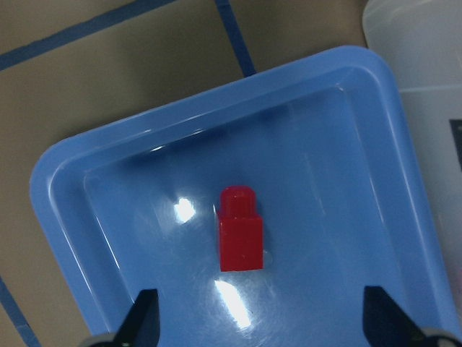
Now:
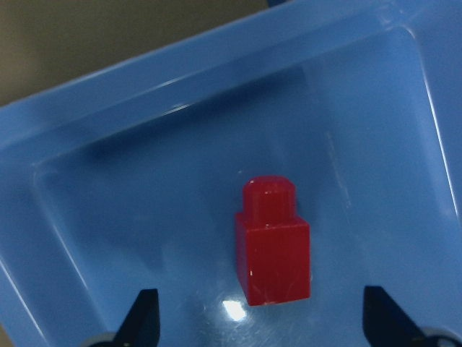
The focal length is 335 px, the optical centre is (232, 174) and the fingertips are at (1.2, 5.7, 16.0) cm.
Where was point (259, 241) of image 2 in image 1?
[228, 229]
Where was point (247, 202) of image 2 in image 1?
[223, 203]
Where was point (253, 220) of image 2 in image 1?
[226, 215]
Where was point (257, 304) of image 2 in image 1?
[226, 271]
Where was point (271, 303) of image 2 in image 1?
[235, 270]
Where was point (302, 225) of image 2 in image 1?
[258, 219]
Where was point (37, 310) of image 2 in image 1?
[85, 271]
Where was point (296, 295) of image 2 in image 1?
[253, 266]
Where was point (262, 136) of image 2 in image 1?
[236, 158]
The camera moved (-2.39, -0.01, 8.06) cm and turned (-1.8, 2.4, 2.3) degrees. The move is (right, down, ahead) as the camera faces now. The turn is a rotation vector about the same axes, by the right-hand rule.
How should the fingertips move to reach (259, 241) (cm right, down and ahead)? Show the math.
Same point in image 1: (228, 229)
Lens distortion: small
With the camera's turn undone = (228, 229) rotated by (1.8, -2.4, -2.3) degrees = (216, 219)
Shift in x = 216 - 259 = -43 px
Pixels from centre = 216 - 232 = -16 px
Depth = (focal length * move right - pixels from centre * move ahead) / shift = (335 * (-2.39) - (-16) * 8.06) / (-43) = (-800.65 - (-128.96)) / (-43) = -671.69 / (-43) = 15.6 cm
Right of the camera = (x - centre x) * depth / focal length = (259 - 232) * 15.6 / 335 = 1.3 cm
Down from the camera = (y - centre y) * depth / focal length = (241 - 174) * 15.6 / 335 = 3.1 cm
Offset = (right, down, depth) - fingertips = (1.3, 3.1, 15.6) - (1.2, 5.7, 16.0) = (0.1, -2.6, -0.4) cm
Between the fingers? no
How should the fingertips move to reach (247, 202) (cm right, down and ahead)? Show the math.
Same point in image 1: (223, 203)
Lens distortion: small
With the camera's turn undone = (223, 203) rotated by (1.8, -2.4, -2.3) degrees = (210, 193)
Shift in x = 210 - 247 = -37 px
Pixels from centre = 210 - 232 = -22 px
Depth = (focal length * move right - pixels from centre * move ahead) / shift = (335 * (-2.39) - (-22) * 8.06) / (-37) = (-800.65 - (-177.32)) / (-37) = -623.33 / (-37) = 16.8 cm
Right of the camera = (x - centre x) * depth / focal length = (247 - 232) * 16.8 / 335 = 0.8 cm
Down from the camera = (y - centre y) * depth / focal length = (202 - 174) * 16.8 / 335 = 1.4 cm
Offset = (right, down, depth) - fingertips = (0.8, 1.4, 16.8) - (1.2, 5.7, 16.0) = (-0.4, -4.3, 0.8) cm
Between the fingers? no
